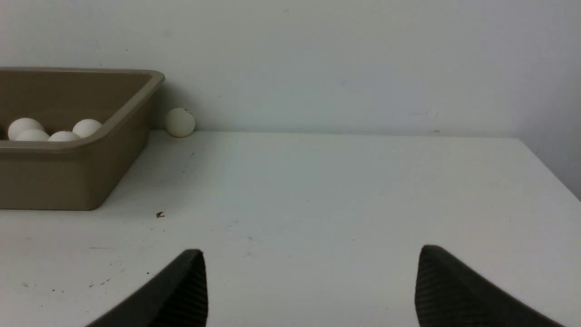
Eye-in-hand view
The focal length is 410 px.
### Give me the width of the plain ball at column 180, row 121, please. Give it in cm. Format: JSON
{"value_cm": 4.0}

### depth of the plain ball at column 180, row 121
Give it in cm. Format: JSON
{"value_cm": 57.1}

